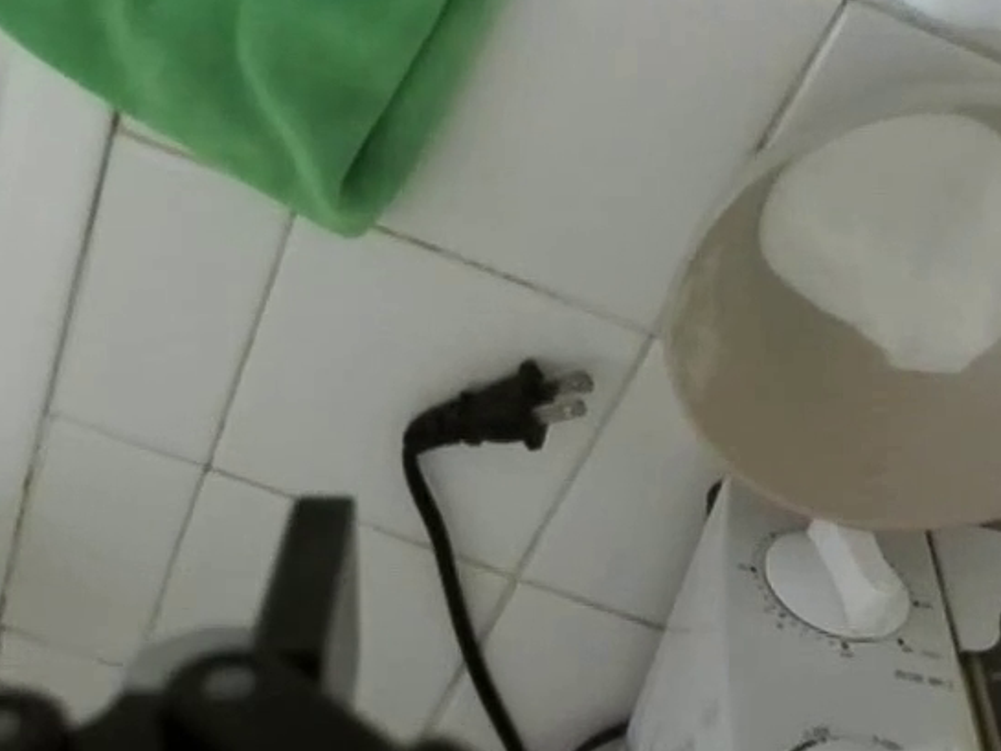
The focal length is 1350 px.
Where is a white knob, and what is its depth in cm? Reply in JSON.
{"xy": [832, 577], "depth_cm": 35.7}
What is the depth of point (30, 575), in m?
0.491
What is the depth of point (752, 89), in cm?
35.3
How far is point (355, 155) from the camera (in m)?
0.346
